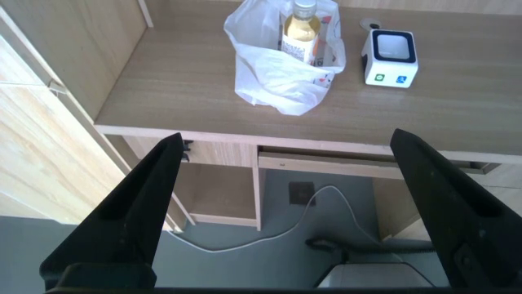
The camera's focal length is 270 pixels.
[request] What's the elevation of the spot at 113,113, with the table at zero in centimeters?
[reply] 0.0 cm
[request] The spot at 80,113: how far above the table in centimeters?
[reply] 3.1 cm
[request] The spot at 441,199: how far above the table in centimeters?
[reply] 32.4 cm
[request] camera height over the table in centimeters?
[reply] 40.9 cm
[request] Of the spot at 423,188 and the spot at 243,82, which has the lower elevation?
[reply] the spot at 243,82
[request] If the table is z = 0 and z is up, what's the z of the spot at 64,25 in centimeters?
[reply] 15.5 cm
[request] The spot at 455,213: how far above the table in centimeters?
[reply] 32.8 cm
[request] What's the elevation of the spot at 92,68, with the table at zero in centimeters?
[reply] 6.7 cm
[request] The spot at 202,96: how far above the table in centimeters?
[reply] 0.0 cm
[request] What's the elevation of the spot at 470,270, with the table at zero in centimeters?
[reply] 32.4 cm
